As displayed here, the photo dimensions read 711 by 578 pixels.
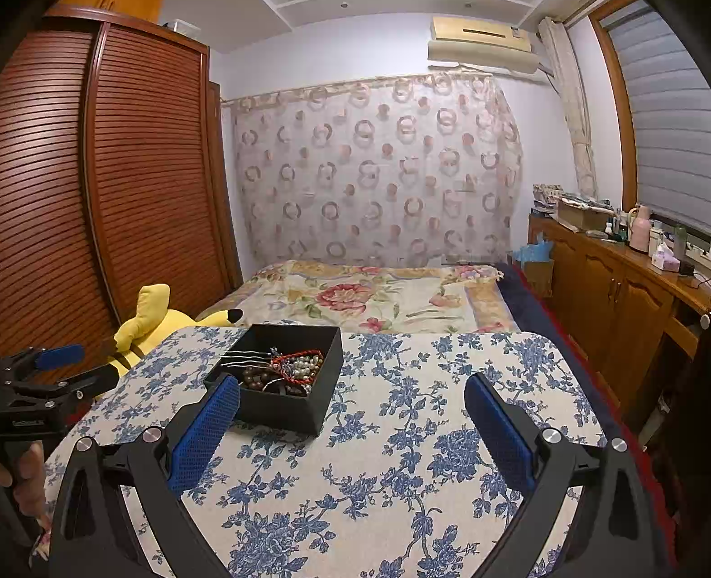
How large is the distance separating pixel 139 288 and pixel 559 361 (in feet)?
4.00

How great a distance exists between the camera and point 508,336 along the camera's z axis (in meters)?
0.38

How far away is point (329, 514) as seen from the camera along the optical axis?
0.572 ft

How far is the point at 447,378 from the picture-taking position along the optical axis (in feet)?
1.05

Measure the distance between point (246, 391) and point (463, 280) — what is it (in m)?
1.25

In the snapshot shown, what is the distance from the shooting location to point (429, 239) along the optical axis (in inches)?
83.99

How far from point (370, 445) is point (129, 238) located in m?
1.05

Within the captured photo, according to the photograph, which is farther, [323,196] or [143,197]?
[323,196]

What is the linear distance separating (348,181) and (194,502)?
2.15 metres

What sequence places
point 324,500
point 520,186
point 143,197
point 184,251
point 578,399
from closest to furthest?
point 324,500, point 578,399, point 143,197, point 184,251, point 520,186

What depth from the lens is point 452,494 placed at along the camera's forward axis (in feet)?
0.59

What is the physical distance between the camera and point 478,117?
5.529 feet

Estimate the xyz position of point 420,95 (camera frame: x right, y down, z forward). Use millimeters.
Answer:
(496, -1471, 1710)

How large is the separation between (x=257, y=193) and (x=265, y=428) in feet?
7.44

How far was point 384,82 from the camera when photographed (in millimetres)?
1711

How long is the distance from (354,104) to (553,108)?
1.66 metres

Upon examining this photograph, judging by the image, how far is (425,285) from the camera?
130.9cm

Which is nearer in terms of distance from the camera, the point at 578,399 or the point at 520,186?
the point at 578,399

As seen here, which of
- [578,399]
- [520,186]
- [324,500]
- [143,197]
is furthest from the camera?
[520,186]

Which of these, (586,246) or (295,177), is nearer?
(586,246)

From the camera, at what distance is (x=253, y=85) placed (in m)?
1.84

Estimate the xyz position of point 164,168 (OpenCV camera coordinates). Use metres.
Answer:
(-0.809, -0.521, 0.904)

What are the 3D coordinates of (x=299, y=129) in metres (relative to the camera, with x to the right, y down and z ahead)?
(-0.442, -1.276, 1.940)
